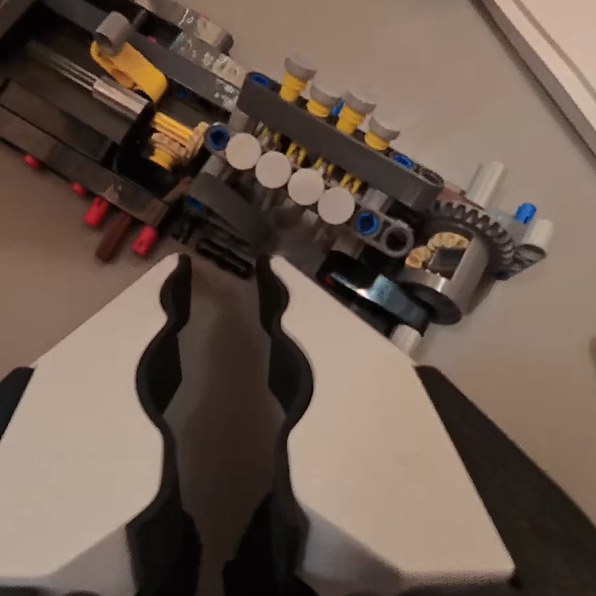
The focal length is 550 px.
### How far is the point at column 72, row 140 from the chassis at column 180, row 102?
0.034 m

### Which is nearer in depth, the chassis at column 180, row 102 or the point at column 244, row 521?
The point at column 244, row 521

### the point at column 225, row 111 further from lens than the point at column 586, row 564
Yes

### I want to know how far the point at column 34, row 293 is from the camera.
0.145 m

### Calculate the distance from the point at column 244, row 521 to the point at column 586, row 564.
0.093 m

### Please tell me the depth of the point at column 349, row 112 as seen from the camera.
0.134 m

